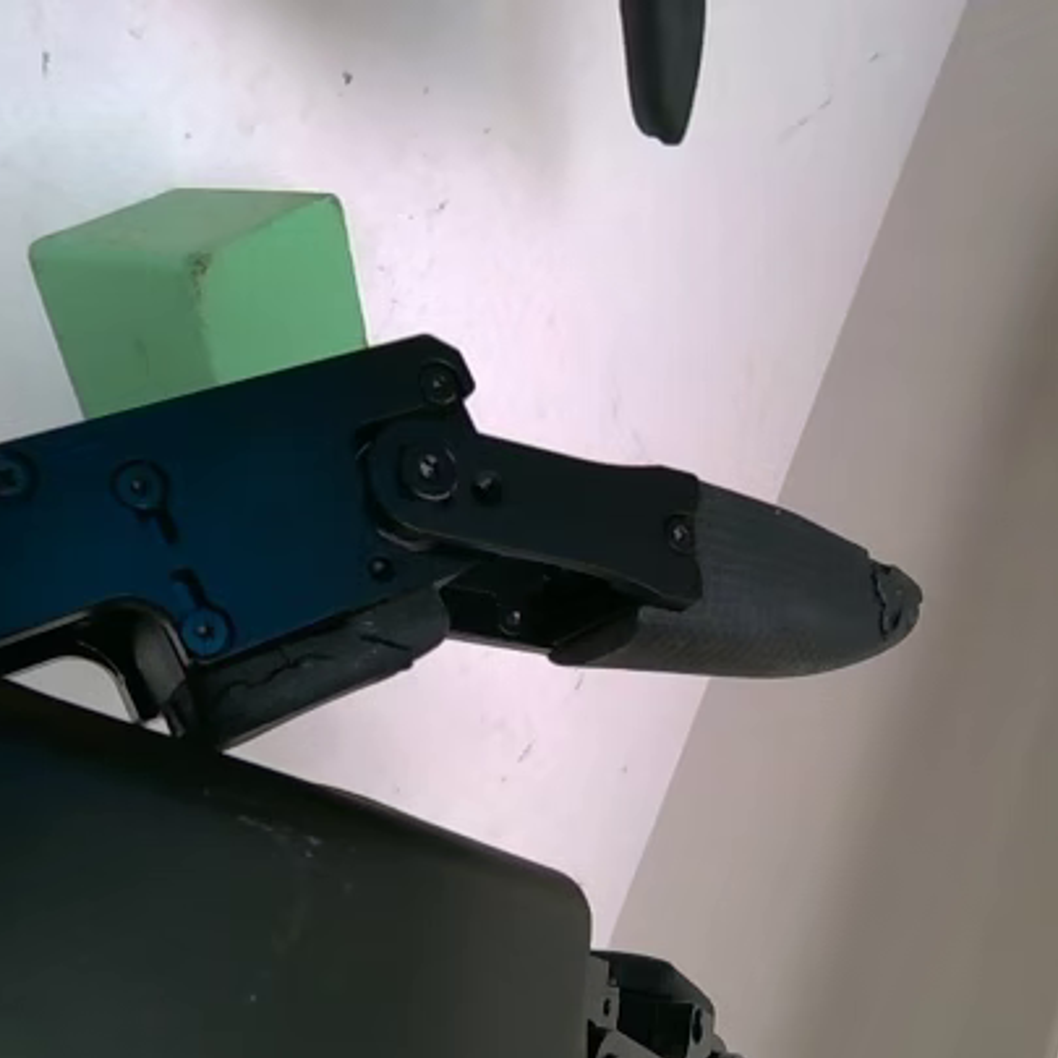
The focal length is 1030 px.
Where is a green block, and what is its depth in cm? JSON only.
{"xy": [181, 293], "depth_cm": 19.7}
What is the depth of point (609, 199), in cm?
42.9
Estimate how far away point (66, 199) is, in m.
0.222
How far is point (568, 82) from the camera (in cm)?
37.9
